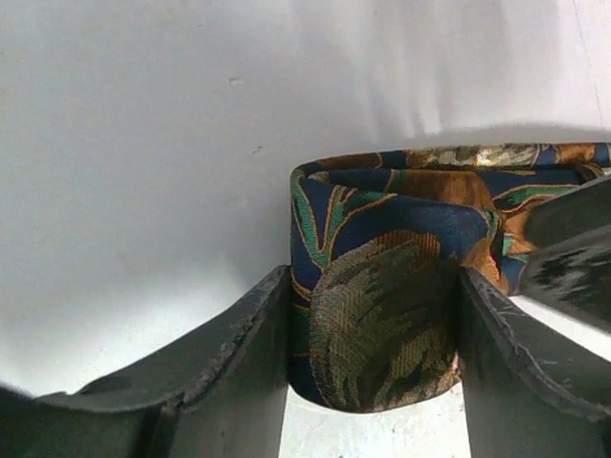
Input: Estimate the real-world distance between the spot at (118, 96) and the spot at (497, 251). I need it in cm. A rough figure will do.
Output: The segment joining the spot at (118, 96) and the spot at (497, 251) has a length of 10 cm.
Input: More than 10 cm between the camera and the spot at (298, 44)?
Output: Yep
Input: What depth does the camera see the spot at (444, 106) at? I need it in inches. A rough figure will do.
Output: The spot at (444, 106) lies at roughly 8 in from the camera.
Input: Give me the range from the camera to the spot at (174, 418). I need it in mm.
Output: The camera is separated from the spot at (174, 418) by 62 mm.
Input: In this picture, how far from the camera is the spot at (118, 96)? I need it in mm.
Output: In camera coordinates, the spot at (118, 96) has a depth of 142 mm.
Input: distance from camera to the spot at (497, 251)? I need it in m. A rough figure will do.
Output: The z-distance from the camera to the spot at (497, 251) is 0.14 m.
